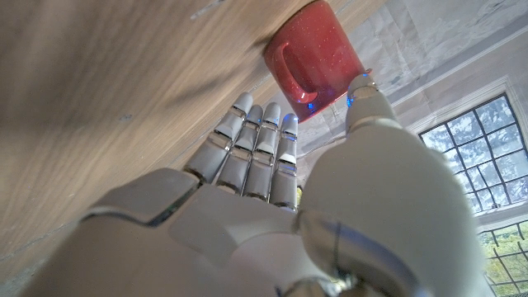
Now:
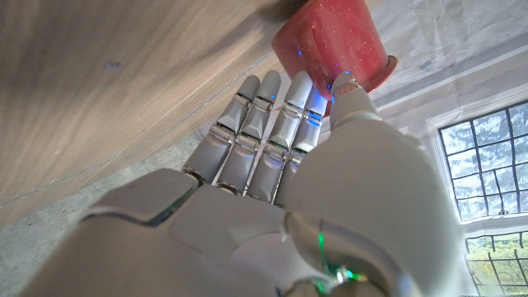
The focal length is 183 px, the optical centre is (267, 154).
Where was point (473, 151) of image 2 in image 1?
[454, 150]
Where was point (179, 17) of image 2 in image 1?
[177, 76]
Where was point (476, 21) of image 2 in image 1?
[430, 40]
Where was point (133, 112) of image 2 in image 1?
[138, 152]
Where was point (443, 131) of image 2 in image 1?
[423, 136]
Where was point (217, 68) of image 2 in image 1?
[209, 106]
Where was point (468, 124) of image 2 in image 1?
[443, 126]
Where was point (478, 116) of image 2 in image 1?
[450, 119]
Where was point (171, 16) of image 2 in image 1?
[171, 76]
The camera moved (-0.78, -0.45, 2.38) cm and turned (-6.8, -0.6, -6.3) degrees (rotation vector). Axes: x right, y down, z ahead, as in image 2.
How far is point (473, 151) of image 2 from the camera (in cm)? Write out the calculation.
Same point in image 1: (454, 150)
Lens distortion: small
Without the rotation = (454, 150) rotated by (6.8, 0.6, 6.3) degrees = (459, 149)
Disparity in x = 459 - 473 = -14 px
Pixels from centre = 459 - 267 = 192 px
Depth = (focal length * move right - pixels from centre * move ahead) / disparity = (183 * (-0.78) - 192 * 2.38) / (-14) = (-142.74 - 456.96) / (-14) = -599.7 / (-14) = 42.8 cm
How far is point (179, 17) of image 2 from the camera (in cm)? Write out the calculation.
Same point in image 1: (177, 76)
Lens distortion: small, but non-square pixels can throw off triangulation
Depth by eye ~ 9.8 cm
